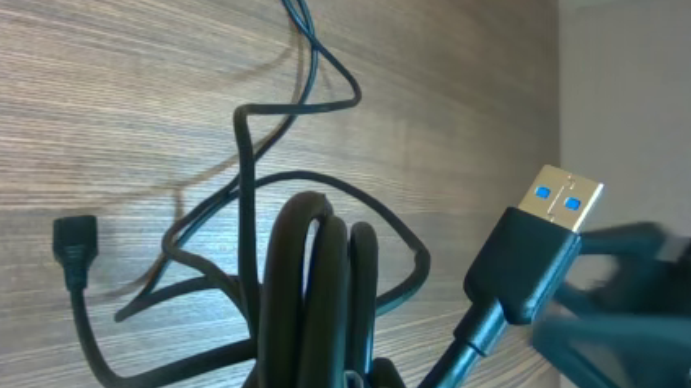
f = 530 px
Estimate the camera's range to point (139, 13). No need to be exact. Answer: 34 centimeters
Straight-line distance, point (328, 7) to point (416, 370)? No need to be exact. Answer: 39 centimeters
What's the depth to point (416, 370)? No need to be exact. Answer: 58 centimeters
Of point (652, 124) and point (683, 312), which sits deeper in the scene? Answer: point (652, 124)
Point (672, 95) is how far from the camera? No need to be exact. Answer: 82 centimeters
